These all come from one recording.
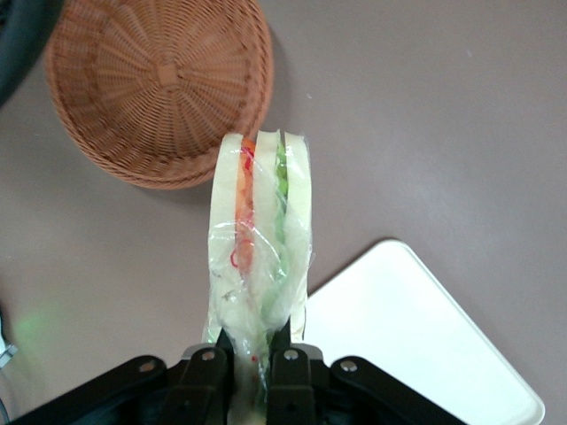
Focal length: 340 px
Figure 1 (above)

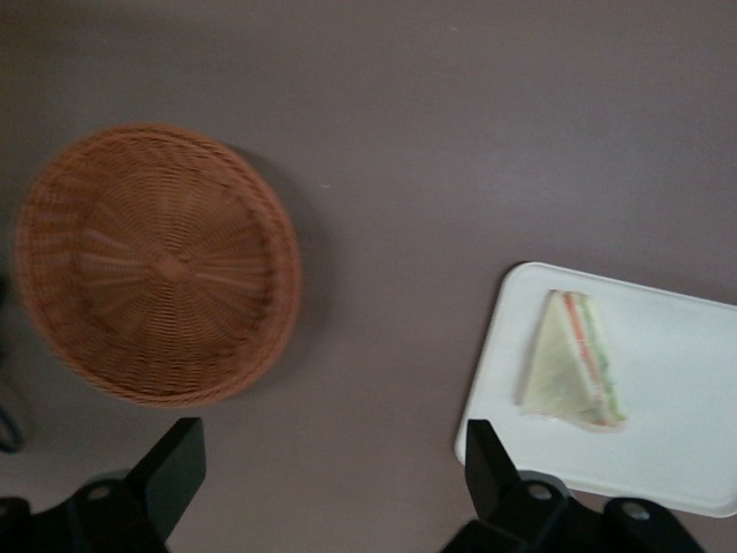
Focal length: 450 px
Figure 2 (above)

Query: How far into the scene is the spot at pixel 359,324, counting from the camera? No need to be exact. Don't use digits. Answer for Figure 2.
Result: Five hundred nine millimetres
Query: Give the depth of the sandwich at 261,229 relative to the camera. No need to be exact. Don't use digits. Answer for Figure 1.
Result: One hundred thirty-nine millimetres
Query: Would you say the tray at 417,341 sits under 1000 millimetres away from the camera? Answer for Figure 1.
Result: Yes
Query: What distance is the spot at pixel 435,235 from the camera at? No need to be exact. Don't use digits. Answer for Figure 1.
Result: Four hundred seventy-nine millimetres
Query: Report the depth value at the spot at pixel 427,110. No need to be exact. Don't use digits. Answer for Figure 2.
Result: Four hundred sixty-two millimetres
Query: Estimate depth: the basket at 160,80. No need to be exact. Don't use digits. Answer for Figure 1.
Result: Four hundred sixty-two millimetres
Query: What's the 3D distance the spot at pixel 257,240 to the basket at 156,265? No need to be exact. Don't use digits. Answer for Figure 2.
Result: One hundred twenty millimetres
